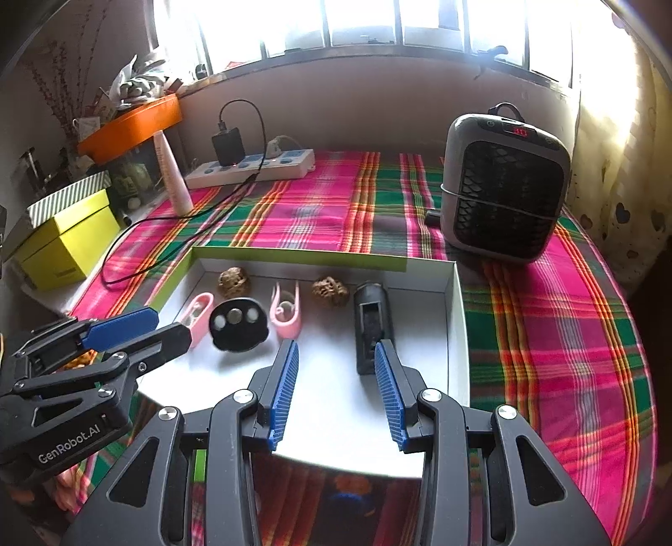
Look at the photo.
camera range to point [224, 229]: 30.4cm
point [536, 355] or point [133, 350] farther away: point [536, 355]
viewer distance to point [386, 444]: 13.0cm
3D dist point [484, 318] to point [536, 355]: 5.6cm
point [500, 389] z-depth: 14.0cm
